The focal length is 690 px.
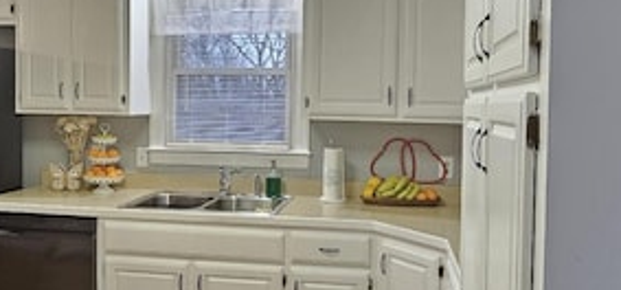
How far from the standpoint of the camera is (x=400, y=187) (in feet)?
10.7

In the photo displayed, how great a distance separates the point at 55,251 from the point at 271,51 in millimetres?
1457

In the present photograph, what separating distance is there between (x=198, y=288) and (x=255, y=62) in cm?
124

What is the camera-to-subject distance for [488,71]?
132 cm

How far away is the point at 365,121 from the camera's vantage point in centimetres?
350

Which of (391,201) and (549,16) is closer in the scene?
(549,16)

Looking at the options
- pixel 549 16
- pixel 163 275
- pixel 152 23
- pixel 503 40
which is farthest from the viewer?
pixel 152 23

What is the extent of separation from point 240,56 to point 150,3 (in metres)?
0.56

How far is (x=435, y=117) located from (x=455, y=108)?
0.33 feet

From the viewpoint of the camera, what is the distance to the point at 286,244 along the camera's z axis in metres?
3.01

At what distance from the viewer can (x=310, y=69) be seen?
3393 mm

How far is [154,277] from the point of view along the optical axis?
10.3 ft

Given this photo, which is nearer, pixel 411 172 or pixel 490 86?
pixel 490 86

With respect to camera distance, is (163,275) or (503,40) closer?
(503,40)

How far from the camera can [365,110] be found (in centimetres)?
335

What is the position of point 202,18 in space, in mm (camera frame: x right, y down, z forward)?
(-565, -663, 3621)

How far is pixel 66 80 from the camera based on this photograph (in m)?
3.56

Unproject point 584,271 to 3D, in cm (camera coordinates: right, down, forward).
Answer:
(34, 16, 85)

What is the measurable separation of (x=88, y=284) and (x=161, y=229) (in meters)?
0.44

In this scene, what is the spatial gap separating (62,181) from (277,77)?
4.17 ft

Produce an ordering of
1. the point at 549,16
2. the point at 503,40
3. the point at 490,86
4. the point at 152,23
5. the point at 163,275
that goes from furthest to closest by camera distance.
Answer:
the point at 152,23 → the point at 163,275 → the point at 490,86 → the point at 503,40 → the point at 549,16

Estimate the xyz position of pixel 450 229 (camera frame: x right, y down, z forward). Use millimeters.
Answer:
(537, 323, 2651)

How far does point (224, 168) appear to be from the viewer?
362 centimetres
